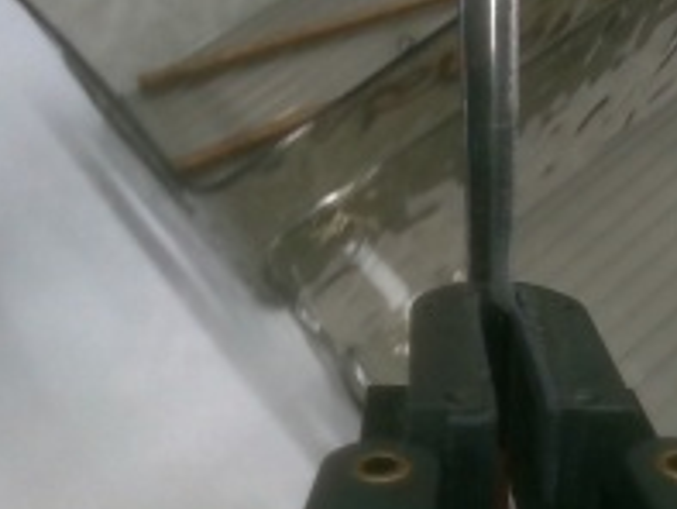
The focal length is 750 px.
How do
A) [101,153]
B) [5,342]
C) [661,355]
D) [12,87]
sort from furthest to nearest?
1. [12,87]
2. [101,153]
3. [5,342]
4. [661,355]

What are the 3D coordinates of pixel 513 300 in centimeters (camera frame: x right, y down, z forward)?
(2.2, 0.6, 9.1)

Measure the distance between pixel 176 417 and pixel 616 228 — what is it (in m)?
0.179

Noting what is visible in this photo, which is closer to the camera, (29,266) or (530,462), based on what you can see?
(530,462)

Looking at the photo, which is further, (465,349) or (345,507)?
(465,349)

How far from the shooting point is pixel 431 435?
2.92 inches

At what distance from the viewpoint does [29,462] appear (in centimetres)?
28.0

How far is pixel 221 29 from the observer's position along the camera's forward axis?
1.252 feet

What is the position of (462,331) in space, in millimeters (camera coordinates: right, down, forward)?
(15, 9, 89)

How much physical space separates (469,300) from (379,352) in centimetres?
17.6

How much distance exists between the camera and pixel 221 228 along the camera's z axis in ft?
0.807

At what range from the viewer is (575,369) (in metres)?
0.080

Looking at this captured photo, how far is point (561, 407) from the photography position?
7.4cm

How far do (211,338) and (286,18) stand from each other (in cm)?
17.4

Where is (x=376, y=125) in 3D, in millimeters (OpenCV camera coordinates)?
(13, -42, 250)

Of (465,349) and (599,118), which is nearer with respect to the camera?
(465,349)

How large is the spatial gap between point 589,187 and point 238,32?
19.2 centimetres

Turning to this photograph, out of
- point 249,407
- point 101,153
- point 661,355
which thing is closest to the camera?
point 661,355

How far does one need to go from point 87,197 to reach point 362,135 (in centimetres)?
15.2

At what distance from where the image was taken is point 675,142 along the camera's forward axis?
0.293 meters

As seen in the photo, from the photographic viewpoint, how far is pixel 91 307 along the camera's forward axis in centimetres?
31.1

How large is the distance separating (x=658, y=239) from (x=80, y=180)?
0.249 meters

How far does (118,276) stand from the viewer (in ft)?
1.041
